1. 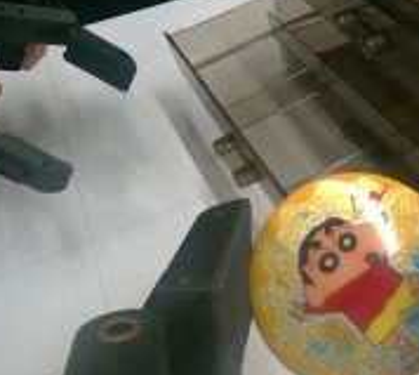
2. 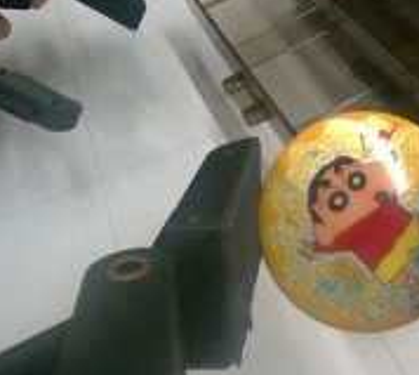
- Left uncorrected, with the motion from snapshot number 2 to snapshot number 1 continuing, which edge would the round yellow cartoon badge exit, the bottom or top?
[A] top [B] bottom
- B
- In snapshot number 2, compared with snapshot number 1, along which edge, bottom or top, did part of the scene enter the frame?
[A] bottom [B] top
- A
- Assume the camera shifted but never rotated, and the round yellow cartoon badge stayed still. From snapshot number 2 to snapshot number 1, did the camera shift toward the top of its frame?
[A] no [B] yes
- B
